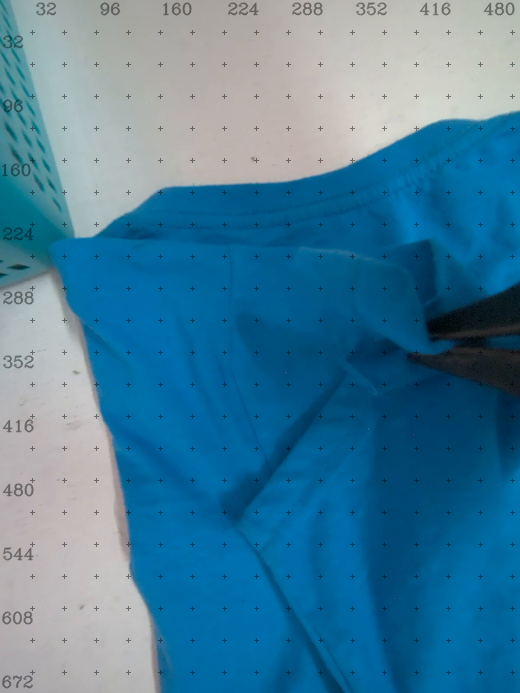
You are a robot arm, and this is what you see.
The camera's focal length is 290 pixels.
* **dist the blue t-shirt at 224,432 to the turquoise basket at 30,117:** 17.4 centimeters
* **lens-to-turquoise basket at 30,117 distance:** 14.2 centimeters
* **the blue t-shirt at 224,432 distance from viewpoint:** 12.5 centimeters
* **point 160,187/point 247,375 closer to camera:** point 247,375
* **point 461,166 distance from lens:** 13.1 centimeters
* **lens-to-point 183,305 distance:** 12.8 centimeters
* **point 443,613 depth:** 10.7 centimeters
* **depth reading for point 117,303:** 12.4 centimeters
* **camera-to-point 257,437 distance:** 12.5 centimeters
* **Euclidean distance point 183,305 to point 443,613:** 15.2 centimeters
